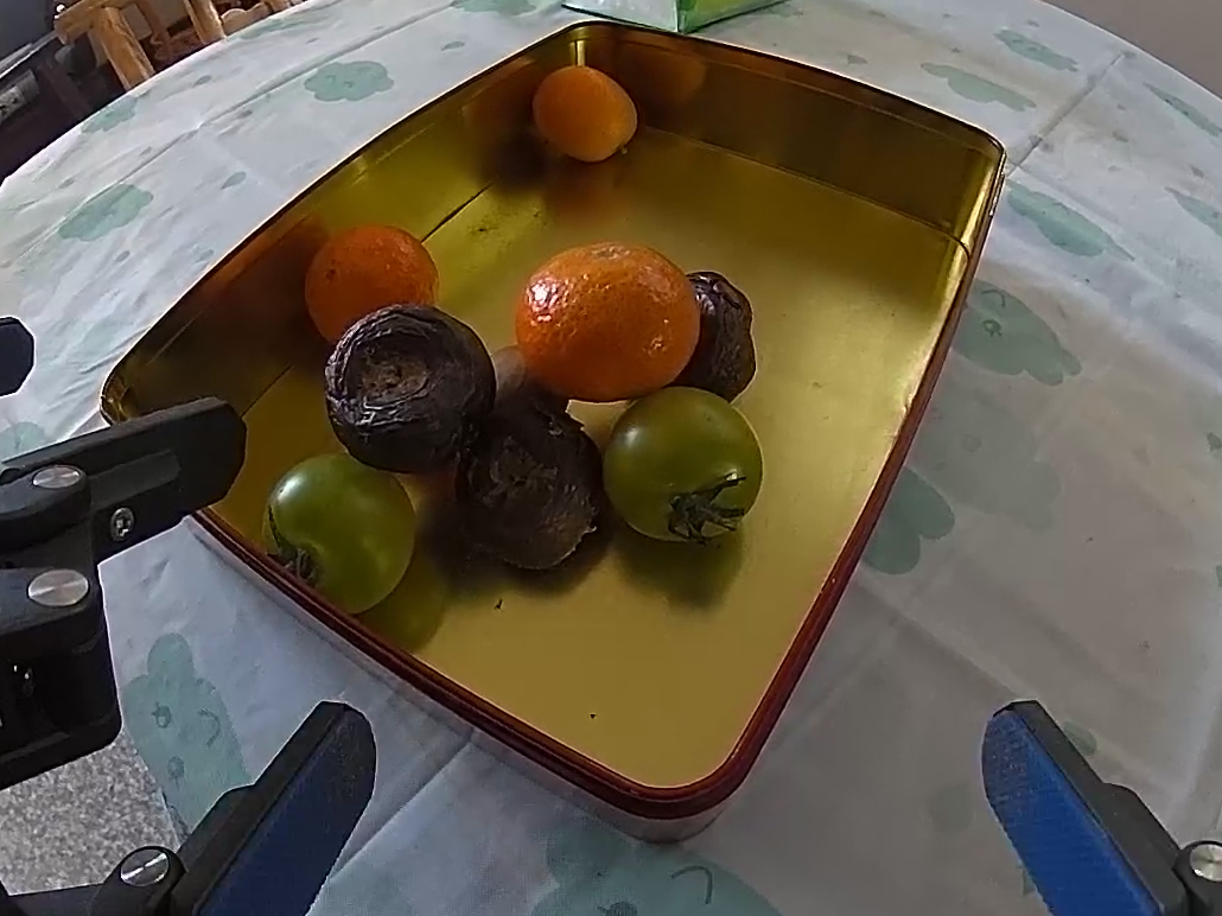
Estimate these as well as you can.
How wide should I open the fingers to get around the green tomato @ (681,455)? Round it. 3 cm
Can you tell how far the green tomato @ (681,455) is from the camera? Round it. 16 cm
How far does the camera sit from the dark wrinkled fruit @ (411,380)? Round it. 15 cm
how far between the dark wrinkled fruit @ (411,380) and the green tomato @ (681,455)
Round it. 6 cm
